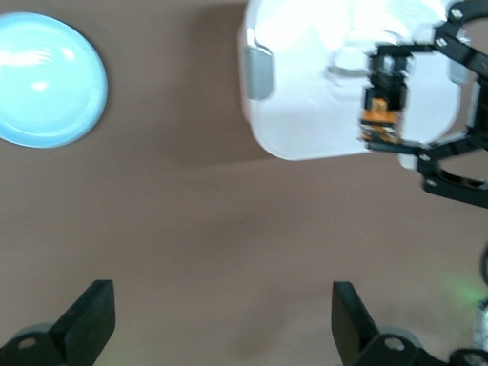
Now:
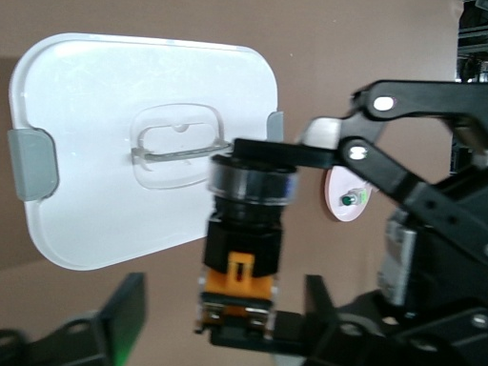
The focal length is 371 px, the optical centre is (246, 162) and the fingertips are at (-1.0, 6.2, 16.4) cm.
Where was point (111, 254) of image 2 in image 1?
[309, 150]
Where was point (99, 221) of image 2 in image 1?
[301, 122]
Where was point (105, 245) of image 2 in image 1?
[305, 141]
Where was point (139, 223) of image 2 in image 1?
[330, 128]
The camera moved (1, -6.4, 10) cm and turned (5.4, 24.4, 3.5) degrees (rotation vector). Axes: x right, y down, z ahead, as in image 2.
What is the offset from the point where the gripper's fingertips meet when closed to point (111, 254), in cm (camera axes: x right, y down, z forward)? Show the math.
Same point in image 1: (309, 150)
Lens distortion: small
Without the rotation = (309, 150) rotated by (-5.4, -24.4, -3.5) degrees = (148, 187)
Shift in y = 187 - 254 = -67 px
Pixels from centre = 187 - 162 = 25 px
Depth = (focal length * move down - pixels from centre * move ahead) / shift = (371 * (-6.4) - 25 * 10) / (-67) = (-2374.4 - 250) / (-67) = -2624.4 / (-67) = 39.2 cm
Right of the camera = (x - centre x) * depth / focal length = (111 - 246) * 39.2 / 371 = -14.3 cm
Down from the camera = (y - centre y) * depth / focal length = (254 - 162) * 39.2 / 371 = 9.7 cm
From the fingertips = (right, down, depth) - fingertips = (-14.3, 9.7, 39.2) - (-1.0, 6.2, 16.4) = (-13.3, 3.5, 22.8) cm
Between the fingers? no
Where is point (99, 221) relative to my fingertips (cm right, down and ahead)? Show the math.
Same point in image 1: (301, 122)
Lens distortion: small
Without the rotation = (301, 122) rotated by (-5.4, -24.4, -3.5) degrees = (138, 159)
Shift in y = 159 - 221 = -62 px
Pixels from centre = 159 - 162 = -3 px
Depth = (focal length * move down - pixels from centre * move ahead) / shift = (371 * (-6.4) - (-3) * 10) / (-62) = (-2374.4 - (-30)) / (-62) = -2344.4 / (-62) = 37.8 cm
Right of the camera = (x - centre x) * depth / focal length = (99 - 246) * 37.8 / 371 = -15.0 cm
Down from the camera = (y - centre y) * depth / focal length = (221 - 162) * 37.8 / 371 = 6.0 cm
From the fingertips = (right, down, depth) - fingertips = (-15.0, 6.0, 37.8) - (-1.0, 6.2, 16.4) = (-14.0, -0.2, 21.4) cm
Between the fingers? no
